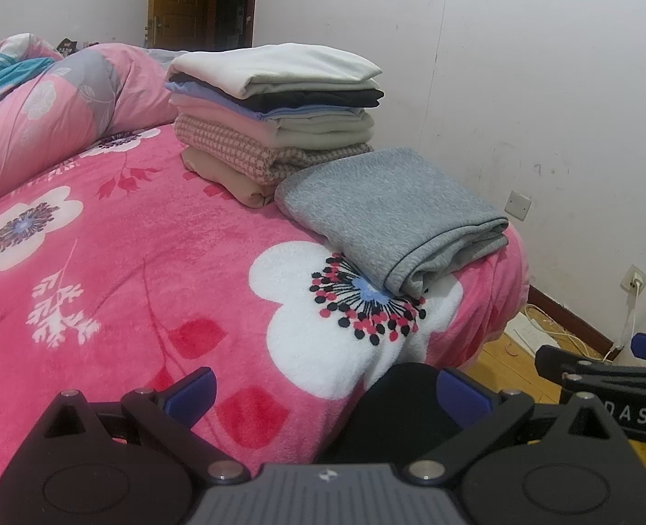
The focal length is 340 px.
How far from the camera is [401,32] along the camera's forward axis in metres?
1.14

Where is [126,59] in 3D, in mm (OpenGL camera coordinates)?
(-535, 571, -699)

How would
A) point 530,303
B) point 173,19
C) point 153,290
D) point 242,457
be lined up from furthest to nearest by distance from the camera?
point 173,19 → point 530,303 → point 153,290 → point 242,457

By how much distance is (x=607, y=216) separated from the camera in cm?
83.7

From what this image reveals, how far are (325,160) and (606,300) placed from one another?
3.726 ft

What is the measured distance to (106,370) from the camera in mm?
240

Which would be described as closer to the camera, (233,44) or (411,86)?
(411,86)

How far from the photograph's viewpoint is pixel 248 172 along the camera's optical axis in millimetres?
469

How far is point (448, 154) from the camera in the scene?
1219mm

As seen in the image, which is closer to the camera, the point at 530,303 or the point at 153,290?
the point at 153,290

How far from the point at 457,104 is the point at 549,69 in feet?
1.29

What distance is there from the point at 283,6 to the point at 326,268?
1843mm

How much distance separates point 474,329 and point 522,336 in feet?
2.58

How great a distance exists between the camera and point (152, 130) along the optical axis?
81.8 centimetres

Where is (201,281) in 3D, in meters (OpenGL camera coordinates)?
(-0.128, -0.019, -0.347)

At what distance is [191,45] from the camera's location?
199.8 centimetres

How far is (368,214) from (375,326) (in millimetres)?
144

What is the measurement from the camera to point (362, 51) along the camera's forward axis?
1302 mm

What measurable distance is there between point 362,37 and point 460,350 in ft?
4.63

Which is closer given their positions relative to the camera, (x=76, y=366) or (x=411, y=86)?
(x=76, y=366)

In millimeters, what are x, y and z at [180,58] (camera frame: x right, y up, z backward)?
(-226, 331, -441)

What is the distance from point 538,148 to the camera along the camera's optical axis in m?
0.95

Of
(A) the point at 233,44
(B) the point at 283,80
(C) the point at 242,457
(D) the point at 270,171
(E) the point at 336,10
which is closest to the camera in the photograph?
(C) the point at 242,457
